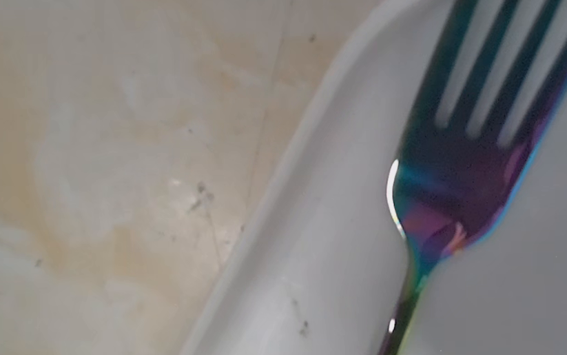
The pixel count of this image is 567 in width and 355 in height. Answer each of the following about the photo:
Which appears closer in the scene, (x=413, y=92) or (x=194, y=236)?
(x=413, y=92)

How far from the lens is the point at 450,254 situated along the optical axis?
86mm

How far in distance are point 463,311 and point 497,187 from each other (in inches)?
0.99

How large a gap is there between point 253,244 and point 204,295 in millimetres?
17

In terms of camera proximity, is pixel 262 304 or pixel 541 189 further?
pixel 262 304

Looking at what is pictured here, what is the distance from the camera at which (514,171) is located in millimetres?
79

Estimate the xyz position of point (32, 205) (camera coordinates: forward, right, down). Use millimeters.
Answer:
(110, -54, 7)

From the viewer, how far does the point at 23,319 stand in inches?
4.75

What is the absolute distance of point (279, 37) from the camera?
0.087 m

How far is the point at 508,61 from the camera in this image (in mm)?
76

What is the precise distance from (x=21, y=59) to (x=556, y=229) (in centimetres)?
10.7

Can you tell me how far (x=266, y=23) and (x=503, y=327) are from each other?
0.071 metres

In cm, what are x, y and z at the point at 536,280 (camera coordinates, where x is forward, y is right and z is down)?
(8.3, 5.0, 1.9)

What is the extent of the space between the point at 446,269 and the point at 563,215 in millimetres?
24

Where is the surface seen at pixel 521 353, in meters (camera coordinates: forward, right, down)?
(0.088, 0.050, 0.034)

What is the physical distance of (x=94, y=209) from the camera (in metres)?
0.107

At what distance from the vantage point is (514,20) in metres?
0.075

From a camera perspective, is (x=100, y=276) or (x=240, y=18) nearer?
(x=240, y=18)

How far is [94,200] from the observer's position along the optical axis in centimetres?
10.6

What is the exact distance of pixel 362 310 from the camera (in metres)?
0.094

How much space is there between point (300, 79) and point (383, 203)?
26 mm
